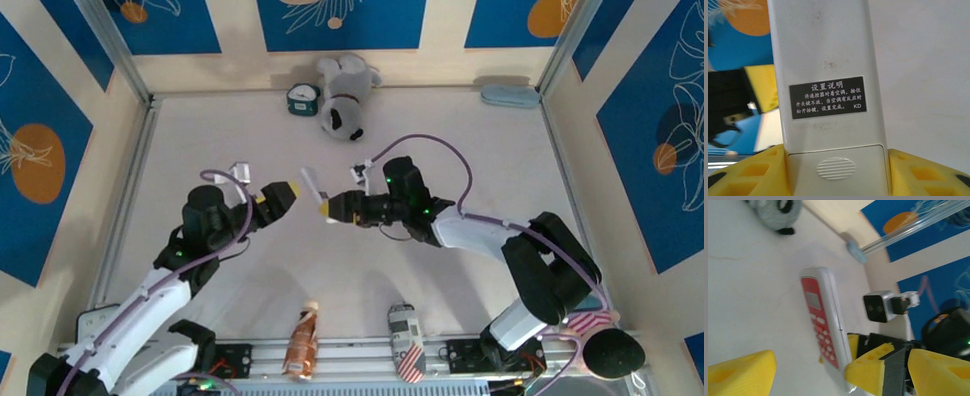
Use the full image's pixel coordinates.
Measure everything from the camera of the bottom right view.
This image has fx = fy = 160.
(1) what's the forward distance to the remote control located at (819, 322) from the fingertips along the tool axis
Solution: 2.7 inches more.
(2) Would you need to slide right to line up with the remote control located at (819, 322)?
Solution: No
